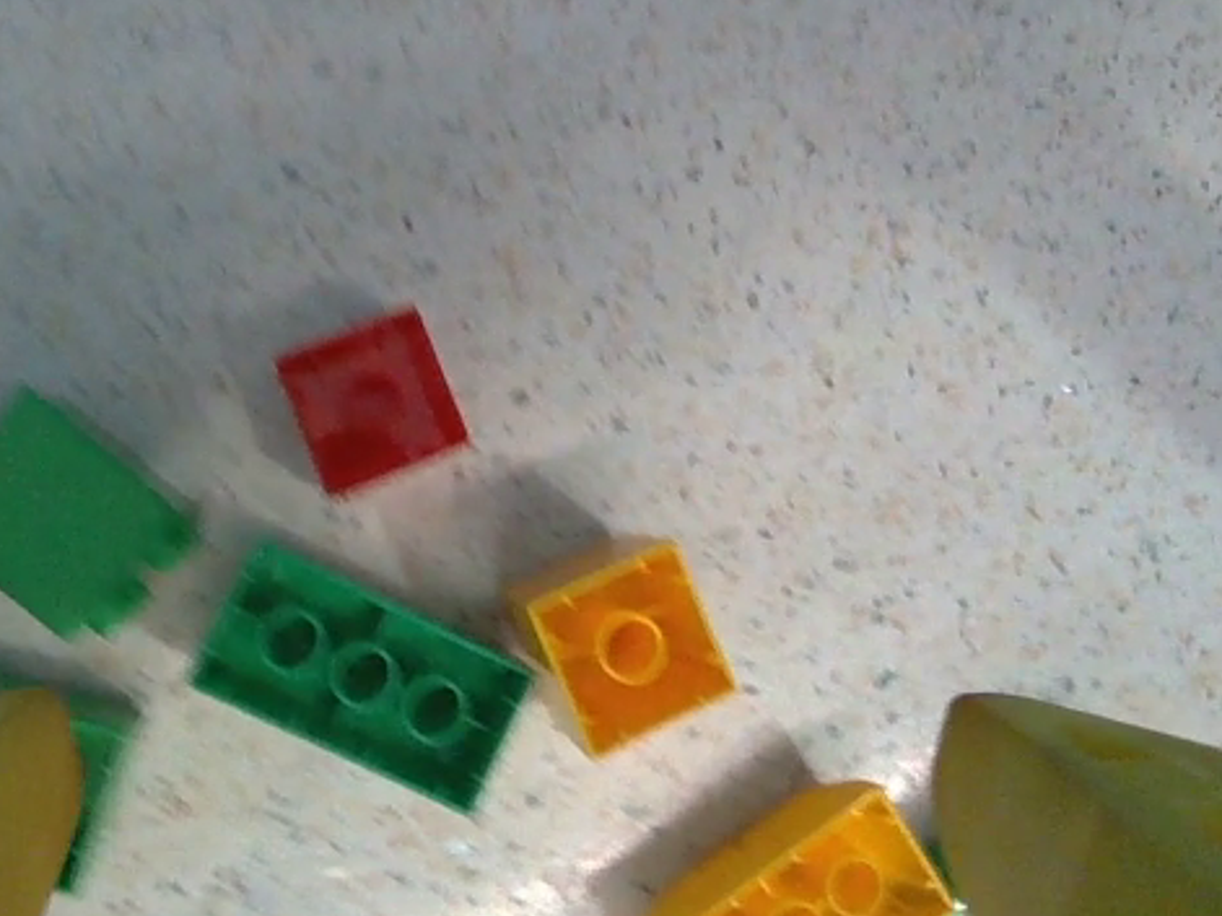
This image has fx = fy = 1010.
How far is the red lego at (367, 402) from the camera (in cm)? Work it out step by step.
Real size ≈ 3.1 cm
Edges: (302, 429), (442, 372)
Apparent size = √((442 − 302)² + (429 − 372)²) = 151 px
Distance = focal length × real size / apparent size = 1010 × 3.1 / 151 = 20.7 cm
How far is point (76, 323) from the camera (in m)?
0.225
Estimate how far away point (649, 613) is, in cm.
19.5
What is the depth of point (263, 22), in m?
0.238
